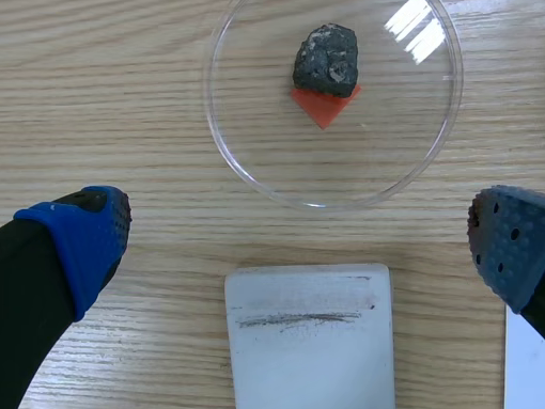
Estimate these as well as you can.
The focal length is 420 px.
### Depth of the dark mineral at 326,58 from the viewer?
Options: 22.8 cm | 14.3 cm | 9.0 cm
14.3 cm

### how far away is the point at 361,337 from the camera in this shot
Options: 49.1 cm | 15.4 cm | 27.5 cm | 8.6 cm
15.4 cm

### Need depth of the point at 117,164 from the camera.
Options: 33.3 cm | 17.4 cm
17.4 cm

### Can you estimate how far the point at 4,331 is from the dark mineral at 326,58?
Options: 6.9 cm | 12.0 cm
12.0 cm

### Distance of the point at 352,112 from the lens?
Options: 15.9 cm | 10.0 cm
15.9 cm

### For this image, determine the depth of the point at 90,135.
Options: 26.6 cm | 17.5 cm
17.5 cm

### What's the distance from my viewpoint to the point at 4,331?
Options: 4.1 cm | 11.8 cm | 6.9 cm
6.9 cm

### Depth estimate for the point at 543,372, please.
Options: 15.9 cm | 53.2 cm | 29.1 cm | 97.4 cm
15.9 cm

